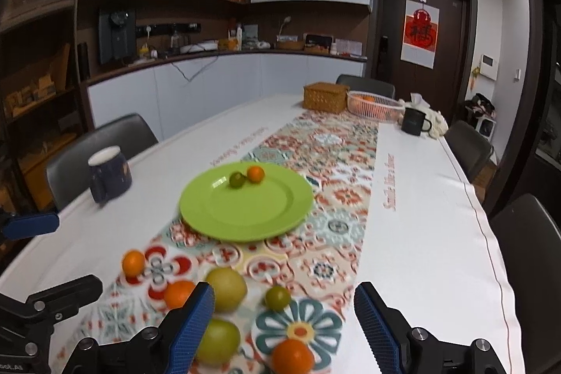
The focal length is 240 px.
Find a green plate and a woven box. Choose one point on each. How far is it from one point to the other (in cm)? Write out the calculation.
Green plate: pixel (251, 212), depth ≈ 37.7 cm
Woven box: pixel (320, 96), depth ≈ 86.1 cm
Gap in the image plane ≈ 51.7 cm
Depth gap = 86.1 − 37.7 = 48.4 cm
Straight-line distance = √(gap in the image plane² + depth gap²) = √(51.7² + 48.4²) = 70.8 cm
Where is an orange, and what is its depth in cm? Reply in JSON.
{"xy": [292, 358], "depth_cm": 18.1}
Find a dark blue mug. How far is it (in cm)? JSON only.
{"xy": [110, 175], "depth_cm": 37.2}
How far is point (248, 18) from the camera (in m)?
1.764
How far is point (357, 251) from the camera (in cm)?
32.7
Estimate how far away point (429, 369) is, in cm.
5.4
